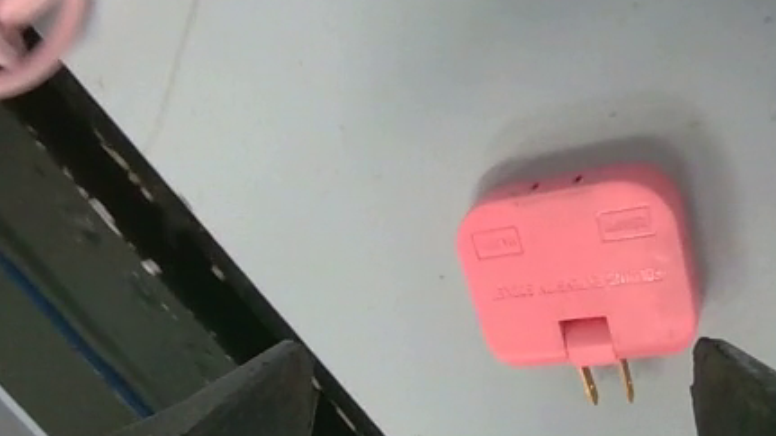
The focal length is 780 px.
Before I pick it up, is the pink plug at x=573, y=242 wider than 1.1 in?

Yes.

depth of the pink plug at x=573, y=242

8.5 in.

